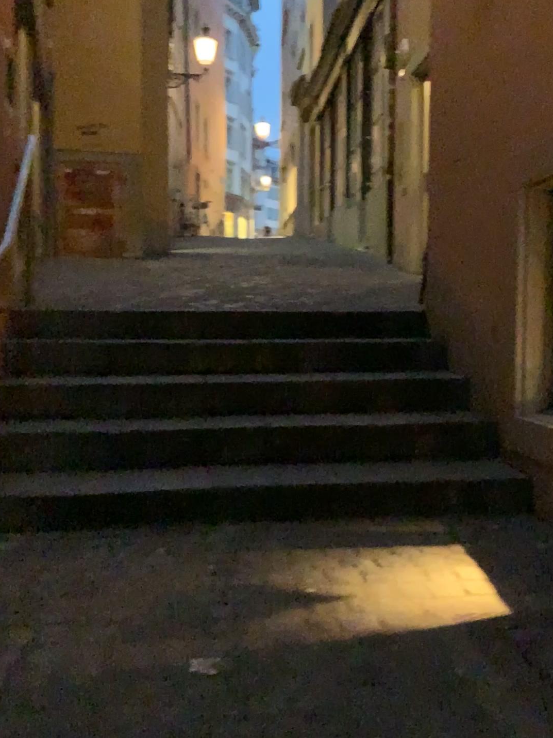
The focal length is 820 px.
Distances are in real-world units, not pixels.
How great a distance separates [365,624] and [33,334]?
2562 mm

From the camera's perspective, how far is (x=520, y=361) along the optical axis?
338cm

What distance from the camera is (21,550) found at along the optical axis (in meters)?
2.76

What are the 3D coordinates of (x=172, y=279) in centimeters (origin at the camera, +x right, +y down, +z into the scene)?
(-62, -54, 496)

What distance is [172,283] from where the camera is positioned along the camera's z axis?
16.1ft

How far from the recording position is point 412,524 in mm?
3032

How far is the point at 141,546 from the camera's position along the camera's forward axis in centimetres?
282

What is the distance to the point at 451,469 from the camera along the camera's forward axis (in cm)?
344

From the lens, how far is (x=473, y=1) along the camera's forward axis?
362 centimetres

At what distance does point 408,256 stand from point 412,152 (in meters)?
0.62

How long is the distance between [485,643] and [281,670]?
0.55 m

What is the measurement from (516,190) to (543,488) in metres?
1.19

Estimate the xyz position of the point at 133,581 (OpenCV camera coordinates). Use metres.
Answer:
(-0.42, 0.63, 2.51)

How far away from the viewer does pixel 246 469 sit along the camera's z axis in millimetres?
3294

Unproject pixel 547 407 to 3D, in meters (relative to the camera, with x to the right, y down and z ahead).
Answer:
(1.06, 0.15, 3.19)

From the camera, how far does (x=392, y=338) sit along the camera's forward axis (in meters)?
4.35

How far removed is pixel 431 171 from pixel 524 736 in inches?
123

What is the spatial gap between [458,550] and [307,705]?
113 cm
